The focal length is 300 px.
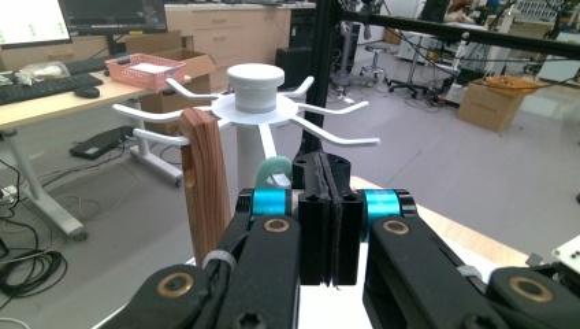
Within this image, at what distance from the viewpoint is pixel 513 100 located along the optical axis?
2552 millimetres

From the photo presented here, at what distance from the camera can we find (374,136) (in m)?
2.49

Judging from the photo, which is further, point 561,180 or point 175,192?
point 561,180

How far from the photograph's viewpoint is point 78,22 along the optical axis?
53.55 inches

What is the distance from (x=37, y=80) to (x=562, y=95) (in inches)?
210.29

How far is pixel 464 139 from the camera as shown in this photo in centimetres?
258.1

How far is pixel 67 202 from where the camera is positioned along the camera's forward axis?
155.7 centimetres

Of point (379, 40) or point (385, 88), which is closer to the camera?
point (385, 88)

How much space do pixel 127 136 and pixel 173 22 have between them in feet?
3.14

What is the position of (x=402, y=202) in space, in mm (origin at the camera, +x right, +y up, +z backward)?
(34, -12, -88)

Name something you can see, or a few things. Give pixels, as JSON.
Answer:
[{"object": "wooden utensil handle", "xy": [207, 185]}]

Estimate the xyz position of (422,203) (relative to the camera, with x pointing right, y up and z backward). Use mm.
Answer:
(798, -243, -1775)

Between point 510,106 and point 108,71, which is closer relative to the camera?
point 108,71

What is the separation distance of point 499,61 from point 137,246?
3546 mm

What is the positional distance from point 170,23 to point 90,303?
2.01m

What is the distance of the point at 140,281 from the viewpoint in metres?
1.20

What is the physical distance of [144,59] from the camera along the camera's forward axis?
1.43 meters

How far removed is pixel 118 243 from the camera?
1353 millimetres
